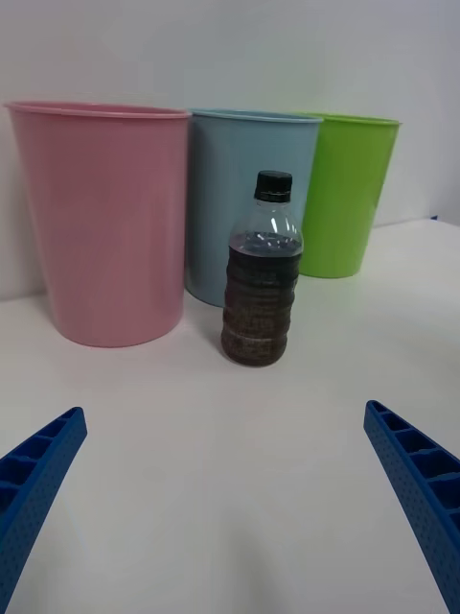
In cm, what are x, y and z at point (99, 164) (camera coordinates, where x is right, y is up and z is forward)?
(-10.5, 11.7, 30.3)

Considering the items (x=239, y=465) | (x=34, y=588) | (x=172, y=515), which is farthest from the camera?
(x=239, y=465)

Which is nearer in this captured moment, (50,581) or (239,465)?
(50,581)

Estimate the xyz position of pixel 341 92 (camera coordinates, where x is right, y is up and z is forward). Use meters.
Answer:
(0.186, 0.356, 0.616)

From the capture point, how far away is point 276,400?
0.339 meters

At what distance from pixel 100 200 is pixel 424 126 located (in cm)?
74.0

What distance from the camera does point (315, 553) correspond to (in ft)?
0.722

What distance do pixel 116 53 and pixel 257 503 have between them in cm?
47.4

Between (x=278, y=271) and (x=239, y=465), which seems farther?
(x=278, y=271)

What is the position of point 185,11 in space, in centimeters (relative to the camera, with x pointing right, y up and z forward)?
(-5.1, 35.0, 43.8)

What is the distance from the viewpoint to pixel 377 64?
0.628 meters

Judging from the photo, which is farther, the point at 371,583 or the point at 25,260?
the point at 25,260

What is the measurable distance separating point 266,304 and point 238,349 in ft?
0.196

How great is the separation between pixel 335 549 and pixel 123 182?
307mm

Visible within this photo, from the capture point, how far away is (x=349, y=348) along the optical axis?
1.376 feet

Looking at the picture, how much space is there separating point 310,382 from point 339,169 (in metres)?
0.300

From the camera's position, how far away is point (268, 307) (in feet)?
1.139

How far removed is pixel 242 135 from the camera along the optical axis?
377 millimetres

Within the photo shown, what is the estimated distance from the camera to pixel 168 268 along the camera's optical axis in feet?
1.283

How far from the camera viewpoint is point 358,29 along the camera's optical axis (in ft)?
1.897

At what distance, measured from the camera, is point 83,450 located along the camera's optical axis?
0.282 m

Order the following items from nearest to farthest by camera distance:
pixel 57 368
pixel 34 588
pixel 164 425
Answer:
pixel 34 588 < pixel 164 425 < pixel 57 368

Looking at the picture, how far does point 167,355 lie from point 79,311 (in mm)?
99
